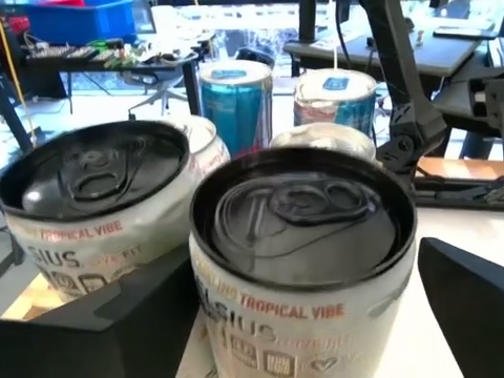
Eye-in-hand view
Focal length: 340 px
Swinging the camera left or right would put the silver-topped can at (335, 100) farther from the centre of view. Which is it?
Left

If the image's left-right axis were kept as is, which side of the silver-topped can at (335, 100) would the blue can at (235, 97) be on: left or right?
Left

